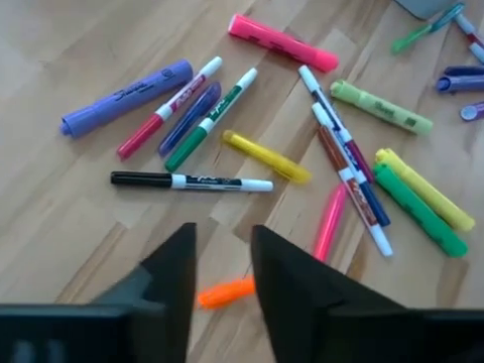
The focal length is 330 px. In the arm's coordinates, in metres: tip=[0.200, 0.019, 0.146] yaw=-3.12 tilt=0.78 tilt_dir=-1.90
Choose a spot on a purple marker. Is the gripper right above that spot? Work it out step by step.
Purple marker: at (171, 77)
Spot straight below the gripper: (150, 280)
Offset right in the image ~ 0.005 m
Offset up in the image ~ 0.164 m
Image right, in the arm's axes = (cos(yaw), sin(yaw)) = (cos(-3.12), sin(-3.12)) = (-1.000, -0.022)
Image up, in the arm's axes = (-sin(yaw), cos(yaw)) = (0.022, -1.000)
Move = offset right * image right + offset up * image up = 0.005 * (-1.000, -0.022) + 0.164 * (0.022, -1.000) = (-0.001, -0.164) m
New position = tip + move = (0.200, 0.019) + (-0.001, -0.164) = (0.199, -0.145) m
Length of the move = sqrt((-0.001)**2 + (-0.164)**2) = 0.164 m
Lined up (within 0.02 m)? 0.164 >= 0.02, so no
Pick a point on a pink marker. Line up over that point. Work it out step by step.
Pink marker: at (248, 29)
Spot straight below the gripper: (150, 280)
Offset right in the image ~ 0.077 m
Offset up in the image ~ 0.235 m
Image right, in the arm's axes = (cos(yaw), sin(yaw)) = (cos(-3.12), sin(-3.12)) = (-1.000, -0.022)
Image up, in the arm's axes = (-sin(yaw), cos(yaw)) = (0.022, -1.000)
Move = offset right * image right + offset up * image up = 0.077 * (-1.000, -0.022) + 0.235 * (0.022, -1.000) = (-0.072, -0.237) m
New position = tip + move = (0.200, 0.019) + (-0.072, -0.237) = (0.128, -0.218) m
Length of the move = sqrt((-0.072)**2 + (-0.237)**2) = 0.248 m
Lined up already (within 0.02 m)? 0.248 >= 0.02, so no
